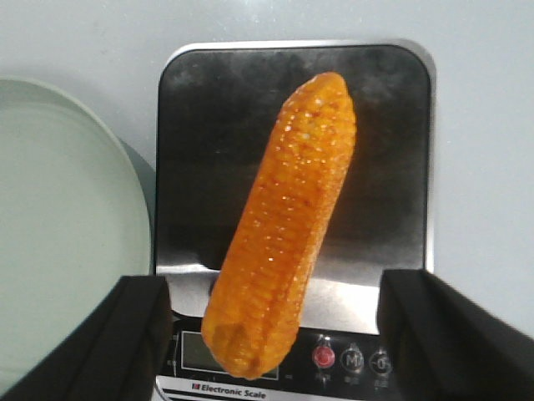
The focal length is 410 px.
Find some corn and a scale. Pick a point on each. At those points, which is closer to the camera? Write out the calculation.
Corn: pixel (251, 322), depth ≈ 17.0 cm
Scale: pixel (223, 91), depth ≈ 21.3 cm
Comparison: 17.0 < 21.3
Answer: corn
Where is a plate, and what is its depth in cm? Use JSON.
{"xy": [75, 227], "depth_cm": 26.2}
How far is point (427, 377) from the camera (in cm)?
8.0
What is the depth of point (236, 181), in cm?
21.2
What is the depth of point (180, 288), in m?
0.218
